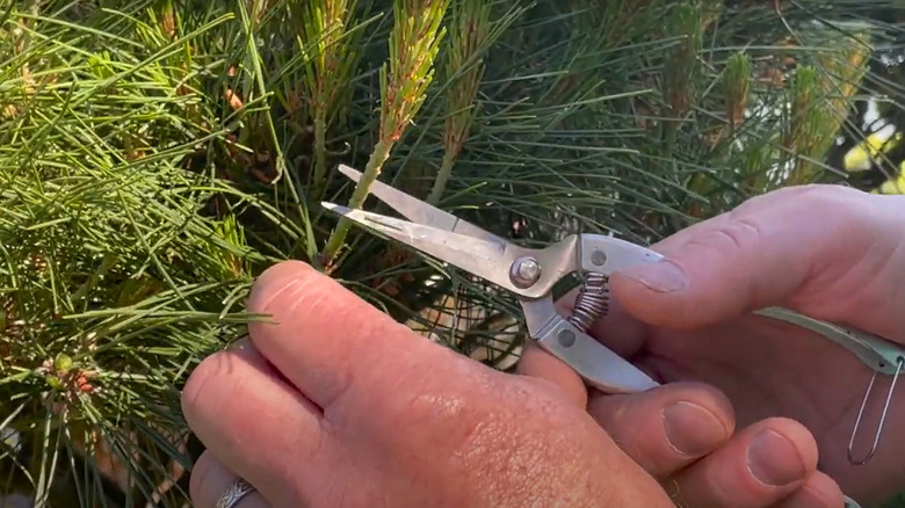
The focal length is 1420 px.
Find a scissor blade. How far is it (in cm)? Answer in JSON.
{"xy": [442, 245], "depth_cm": 30.1}
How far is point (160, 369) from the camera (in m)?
0.302
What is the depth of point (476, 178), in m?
0.324
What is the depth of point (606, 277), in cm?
32.2
